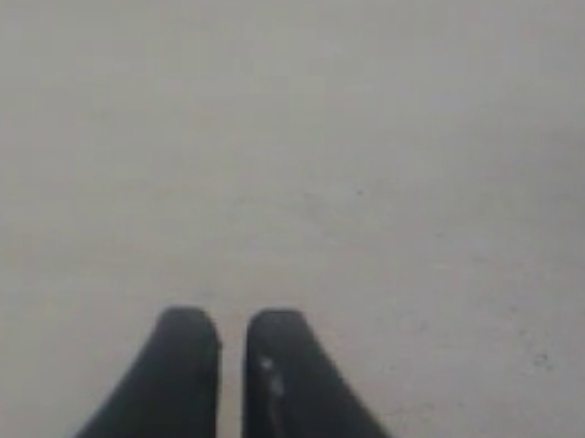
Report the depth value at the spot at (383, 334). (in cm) The camera is 40.4 cm from the spot at (383, 334).
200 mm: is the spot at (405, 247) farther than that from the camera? yes
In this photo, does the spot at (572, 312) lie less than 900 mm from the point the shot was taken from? yes
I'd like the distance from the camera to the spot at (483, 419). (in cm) About 37.5 cm from the camera.
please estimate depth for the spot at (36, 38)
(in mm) About 565 mm from the camera.
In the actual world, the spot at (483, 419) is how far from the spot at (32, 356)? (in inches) Close to 6.1 in.
